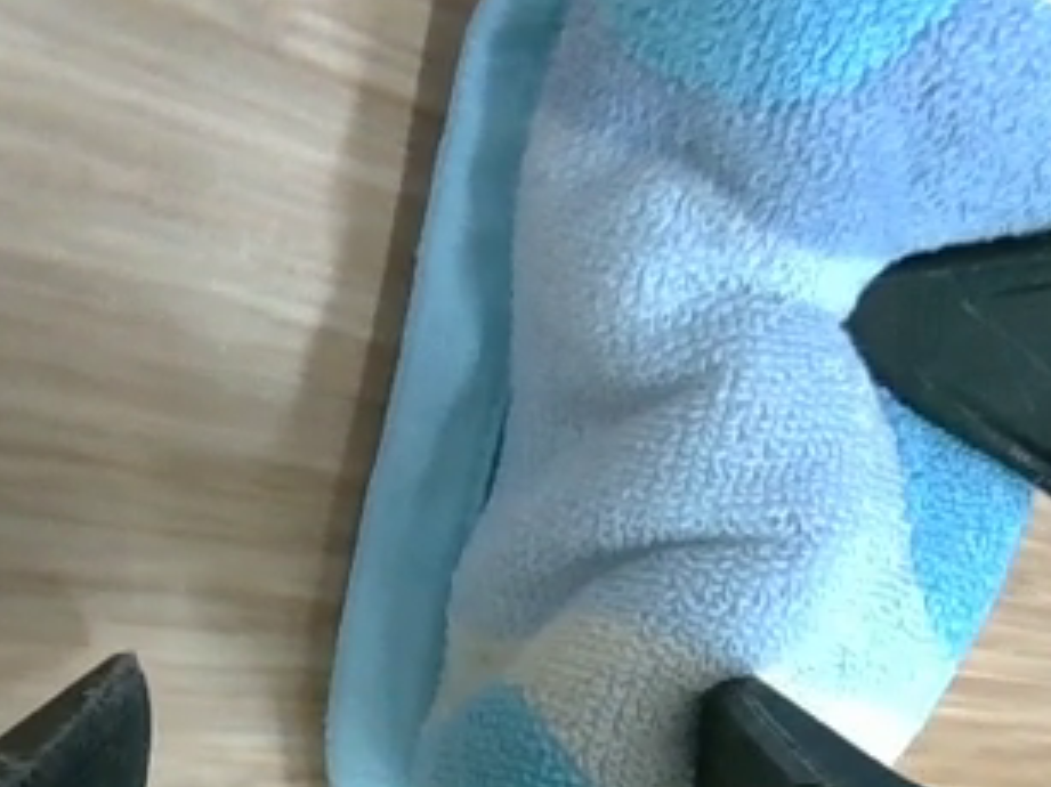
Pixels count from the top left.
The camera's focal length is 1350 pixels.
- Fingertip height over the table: 1.1 inches
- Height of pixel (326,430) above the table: 0.0 inches
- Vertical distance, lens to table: 5.7 inches
